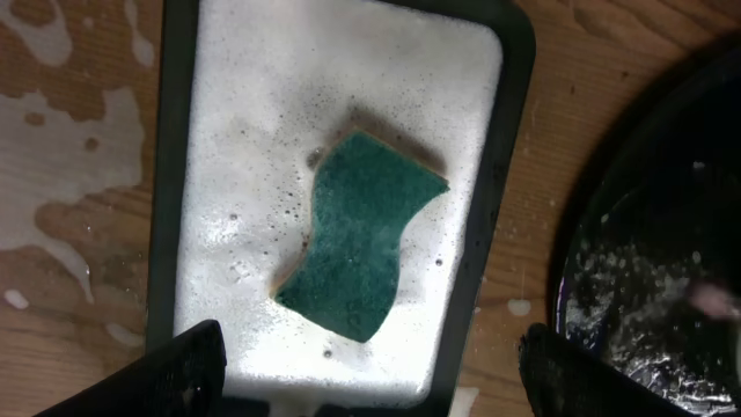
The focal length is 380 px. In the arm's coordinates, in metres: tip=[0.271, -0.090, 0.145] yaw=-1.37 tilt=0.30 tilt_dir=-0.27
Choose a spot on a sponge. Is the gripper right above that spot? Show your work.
Sponge: at (361, 232)
Where the gripper would land: (341, 224)
Gap right in the picture ≈ 0.012 m
Gap up in the picture ≈ -0.005 m
Picture right, in the arm's axes = (cos(yaw), sin(yaw)) = (cos(-1.37), sin(-1.37)) = (0.199, -0.980)
Picture up, in the arm's axes = (-sin(yaw), cos(yaw)) = (0.980, 0.199)
Move = gap right × picture right + gap up × picture up = 0.012 × (0.199, -0.980) + (-0.005) × (0.980, 0.199) = (-0.003, -0.013) m
New position = tip + move = (0.271, -0.090) + (-0.003, -0.013) = (0.268, -0.103) m
Distance to move = √((-0.003)² + (-0.013)²) = 0.013 m
Lined up (within 0.02 m)? 0.013 < 0.02, so yes
